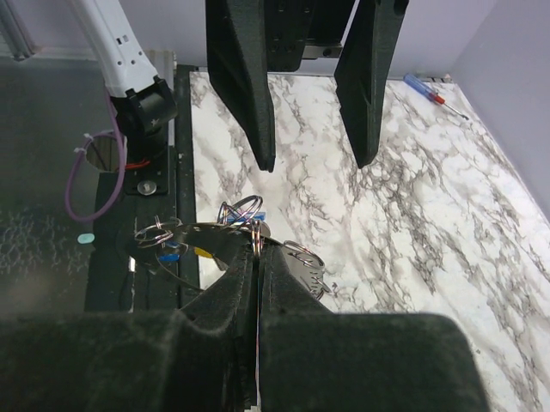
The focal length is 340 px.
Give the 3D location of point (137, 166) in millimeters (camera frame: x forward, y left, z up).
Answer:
(578, 241, 73)

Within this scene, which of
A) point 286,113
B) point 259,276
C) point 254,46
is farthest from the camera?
point 286,113

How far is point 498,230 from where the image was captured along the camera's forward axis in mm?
656

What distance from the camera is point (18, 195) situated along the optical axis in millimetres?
524

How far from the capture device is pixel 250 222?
0.15 m

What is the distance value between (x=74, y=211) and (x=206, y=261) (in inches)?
8.80

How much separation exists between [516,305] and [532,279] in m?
0.07

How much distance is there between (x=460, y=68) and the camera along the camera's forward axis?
2.978 feet

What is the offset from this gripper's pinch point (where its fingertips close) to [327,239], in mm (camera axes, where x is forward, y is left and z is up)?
(430, -92, -33)

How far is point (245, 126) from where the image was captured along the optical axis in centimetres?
18.8

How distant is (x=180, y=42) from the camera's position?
2.451 ft

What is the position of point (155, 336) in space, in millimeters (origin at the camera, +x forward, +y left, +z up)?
(32, 12, -12)

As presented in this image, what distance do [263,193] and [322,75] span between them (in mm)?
396

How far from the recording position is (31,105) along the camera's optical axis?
2.037 ft

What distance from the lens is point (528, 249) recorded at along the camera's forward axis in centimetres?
64.5

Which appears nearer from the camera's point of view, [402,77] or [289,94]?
[289,94]

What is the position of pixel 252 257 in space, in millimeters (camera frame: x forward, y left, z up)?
(121, 9, -18)

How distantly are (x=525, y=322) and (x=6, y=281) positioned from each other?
80.3 cm

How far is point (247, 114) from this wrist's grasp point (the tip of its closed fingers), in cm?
7.5

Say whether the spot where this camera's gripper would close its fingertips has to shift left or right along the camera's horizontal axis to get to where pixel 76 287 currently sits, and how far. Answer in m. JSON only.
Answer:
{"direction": "left", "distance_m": 0.276}

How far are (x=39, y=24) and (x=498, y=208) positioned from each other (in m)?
1.00

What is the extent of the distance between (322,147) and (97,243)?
44.7 cm

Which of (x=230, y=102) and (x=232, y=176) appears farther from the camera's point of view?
(x=232, y=176)

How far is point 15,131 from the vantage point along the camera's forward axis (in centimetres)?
58.5

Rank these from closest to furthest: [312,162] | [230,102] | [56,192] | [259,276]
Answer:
[259,276] < [230,102] < [56,192] < [312,162]

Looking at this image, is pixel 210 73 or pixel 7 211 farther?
pixel 7 211

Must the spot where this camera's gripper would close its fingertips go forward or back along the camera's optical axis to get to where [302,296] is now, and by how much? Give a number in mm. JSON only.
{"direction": "back", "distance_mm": 63}
